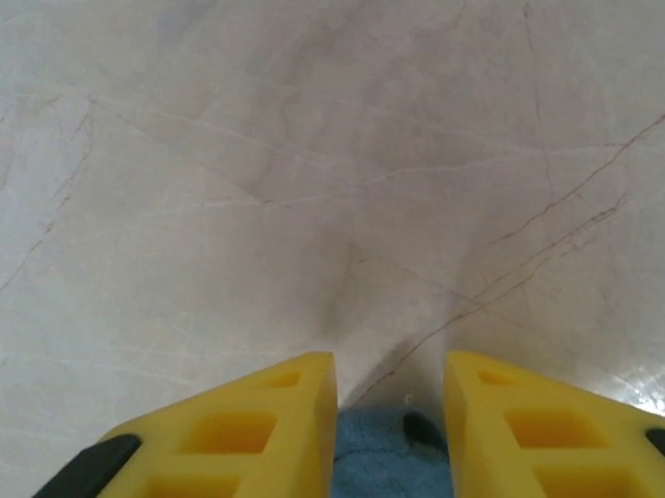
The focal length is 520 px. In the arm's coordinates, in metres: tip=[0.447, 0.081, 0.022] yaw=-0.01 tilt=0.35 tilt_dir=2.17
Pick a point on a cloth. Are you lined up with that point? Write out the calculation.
Cloth: pixel (390, 448)
Where the gripper would land: (396, 356)
Gap right in the image ≈ -0.001 m
Gap up in the image ≈ -0.020 m
Image right, in the arm's axes = (cos(yaw), sin(yaw)) = (cos(-0.01), sin(-0.01)) = (1.000, -0.010)
Image up, in the arm's axes = (-sin(yaw), cos(yaw)) = (0.010, 1.000)
Move = gap right × image right + gap up × image up = -0.001 × (1.000, -0.010) + (-0.020) × (0.010, 1.000) = (-0.001, -0.020) m
Goal = tip + move = (0.447, 0.081) + (-0.001, -0.020) = (0.446, 0.061) m
Length of the move = √((-0.001)² + (-0.020)²) = 0.02002 m
Lined up (within 0.02 m)? 0.02002 ≥ 0.02, so no
